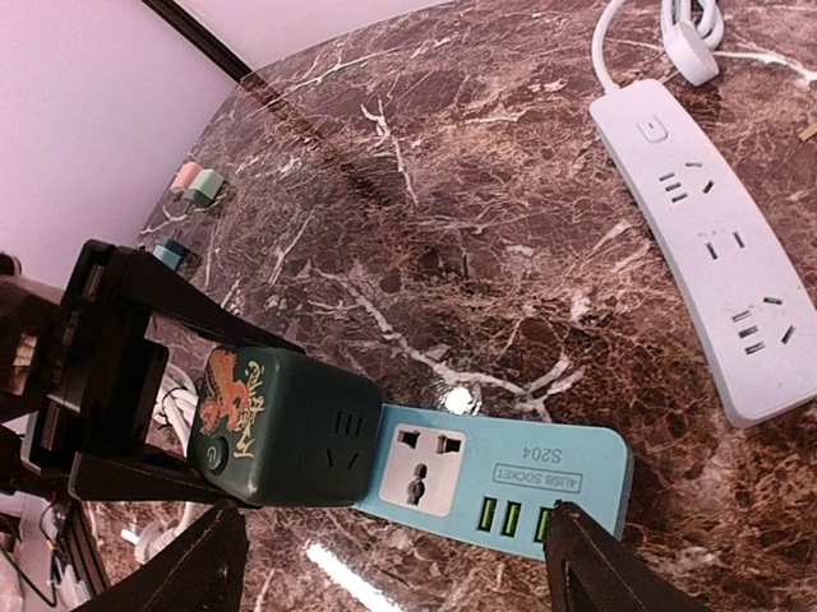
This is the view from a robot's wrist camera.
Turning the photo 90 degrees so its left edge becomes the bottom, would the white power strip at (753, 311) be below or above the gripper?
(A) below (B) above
B
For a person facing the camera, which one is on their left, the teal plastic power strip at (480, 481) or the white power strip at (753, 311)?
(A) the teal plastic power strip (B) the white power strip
B
